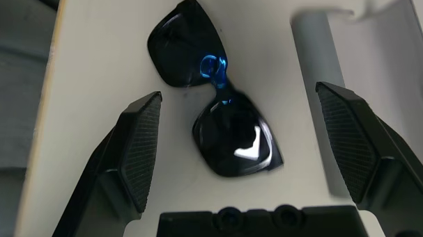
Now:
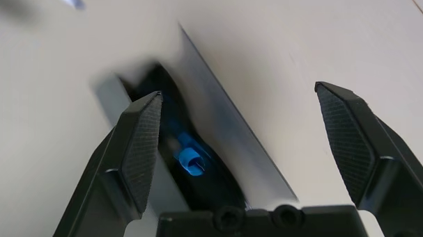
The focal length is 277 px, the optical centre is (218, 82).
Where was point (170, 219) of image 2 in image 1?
on the gripper
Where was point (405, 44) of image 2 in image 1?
out of view
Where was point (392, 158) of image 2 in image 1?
on the gripper
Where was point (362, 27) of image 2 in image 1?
out of view
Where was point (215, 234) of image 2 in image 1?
on the gripper
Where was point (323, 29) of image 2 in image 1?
out of view
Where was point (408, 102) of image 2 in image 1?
out of view
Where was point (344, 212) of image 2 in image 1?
on the gripper
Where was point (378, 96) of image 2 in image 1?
out of view
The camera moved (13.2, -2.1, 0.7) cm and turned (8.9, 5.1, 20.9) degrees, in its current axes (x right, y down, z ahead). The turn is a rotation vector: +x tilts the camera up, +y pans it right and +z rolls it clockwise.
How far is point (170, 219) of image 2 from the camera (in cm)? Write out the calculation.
Same point in image 1: it moves with the camera, so can't triangulate
Depth by eye: about 6.4 cm
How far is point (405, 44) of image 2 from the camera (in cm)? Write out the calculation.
Same point in image 1: out of view, so can't triangulate
Depth by eye: about 33.5 cm
